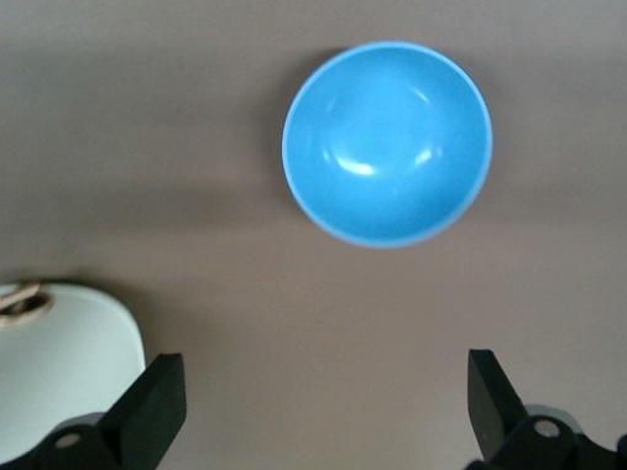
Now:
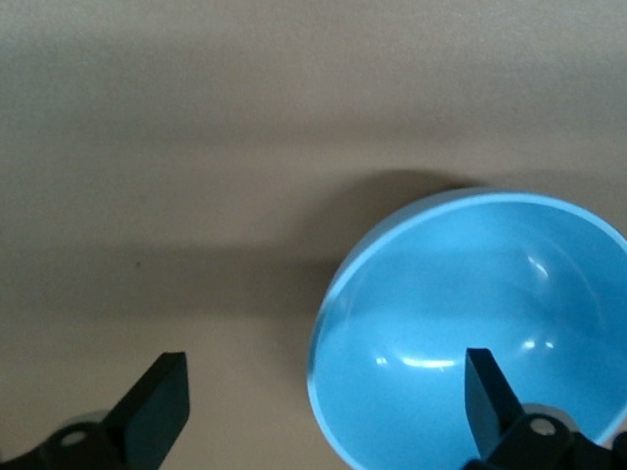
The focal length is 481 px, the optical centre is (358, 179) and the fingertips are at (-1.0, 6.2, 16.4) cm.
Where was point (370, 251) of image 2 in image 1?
[309, 82]
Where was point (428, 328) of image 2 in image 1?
[358, 140]
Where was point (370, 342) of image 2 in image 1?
[322, 147]
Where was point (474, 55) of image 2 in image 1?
out of view
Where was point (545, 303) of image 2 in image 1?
[431, 120]
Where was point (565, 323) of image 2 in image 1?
[442, 132]
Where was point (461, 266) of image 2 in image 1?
[373, 96]
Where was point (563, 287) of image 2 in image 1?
[438, 108]
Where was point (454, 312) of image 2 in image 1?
[374, 129]
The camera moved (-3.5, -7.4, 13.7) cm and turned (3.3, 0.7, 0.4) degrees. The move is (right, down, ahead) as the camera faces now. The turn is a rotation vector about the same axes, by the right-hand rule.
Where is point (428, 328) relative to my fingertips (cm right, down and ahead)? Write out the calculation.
Same point in image 1: (358, 140)
Lens distortion: small
Corrected for the turn = (358, 140) rotated by (-3.3, -0.7, -0.4) degrees = (352, 168)
Disparity in y = 168 - 328 = -160 px
Pixels from centre = 168 - 179 = -11 px
Depth = (focal length × move down - pixels from centre × move ahead) / disparity = (481 × (-7.4) - (-11) × 13.7) / (-160) = (-3559.4 - (-150.7)) / (-160) = -3408.7 / (-160) = 21.3 cm
Right of the camera = (x - centre x) × depth / focal length = (428 - 358) × 21.3 / 481 = 3.1 cm
Down from the camera = (y - centre y) × depth / focal length = (328 - 179) × 21.3 / 481 = 6.6 cm
From the fingertips = (right, down, depth) - fingertips = (3.1, 6.6, 21.3) - (-1.0, 6.2, 16.4) = (4.1, 0.4, 4.9) cm
Between the fingers? no
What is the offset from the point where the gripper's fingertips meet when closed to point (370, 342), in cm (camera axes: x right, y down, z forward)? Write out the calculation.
Same point in image 1: (322, 147)
Lens distortion: small
Corrected for the turn = (322, 147) rotated by (-3.3, -0.7, -0.4) degrees = (316, 175)
Disparity in y = 175 - 342 = -167 px
Pixels from centre = 175 - 179 = -4 px
Depth = (focal length × move down - pixels from centre × move ahead) / disparity = (481 × (-7.4) - (-4) × 13.7) / (-167) = (-3559.4 - (-54.8)) / (-167) = -3504.6 / (-167) = 21.0 cm
Right of the camera = (x - centre x) × depth / focal length = (370 - 358) × 21.0 / 481 = 0.5 cm
Down from the camera = (y - centre y) × depth / focal length = (342 - 179) × 21.0 / 481 = 7.1 cm
From the fingertips = (right, down, depth) - fingertips = (0.5, 7.1, 21.0) - (-1.0, 6.2, 16.4) = (1.5, 0.9, 4.6) cm
Between the fingers? no
